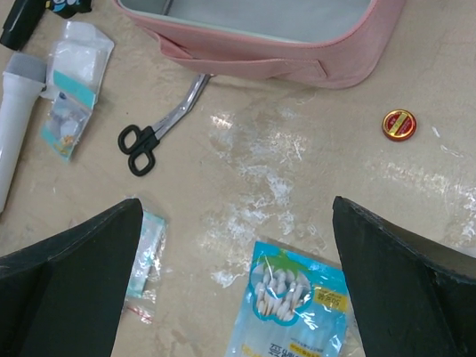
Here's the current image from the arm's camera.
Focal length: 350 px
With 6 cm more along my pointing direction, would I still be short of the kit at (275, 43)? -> Yes.
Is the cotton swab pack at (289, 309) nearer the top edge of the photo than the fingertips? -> No.
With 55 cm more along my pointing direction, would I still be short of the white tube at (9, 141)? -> No.
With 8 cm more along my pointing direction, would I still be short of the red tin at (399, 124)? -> Yes.
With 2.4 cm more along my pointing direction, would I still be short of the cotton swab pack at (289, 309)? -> No.
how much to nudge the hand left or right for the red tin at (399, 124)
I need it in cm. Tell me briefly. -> Should be 13.2 cm right.
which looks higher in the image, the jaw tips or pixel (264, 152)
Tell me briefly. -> In the image, pixel (264, 152) appears higher than the jaw tips.
